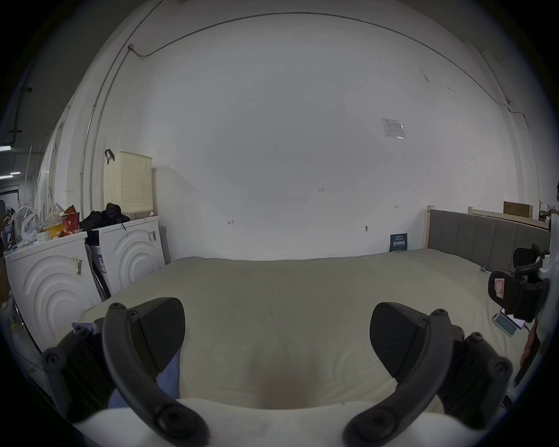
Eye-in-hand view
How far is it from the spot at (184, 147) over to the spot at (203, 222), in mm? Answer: Taking depth into account, the spot at (184, 147) and the spot at (203, 222) are 648 millimetres apart.
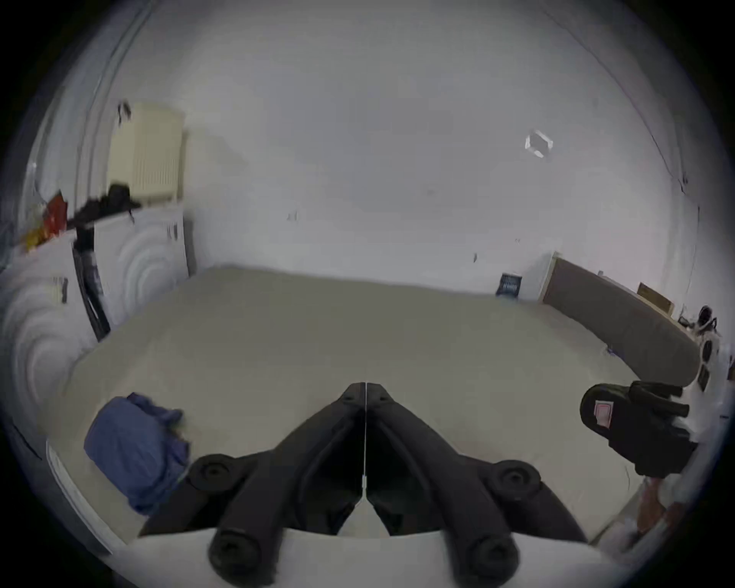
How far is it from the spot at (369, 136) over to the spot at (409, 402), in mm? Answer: Taking depth into account, the spot at (369, 136) and the spot at (409, 402) are 1049 millimetres apart.
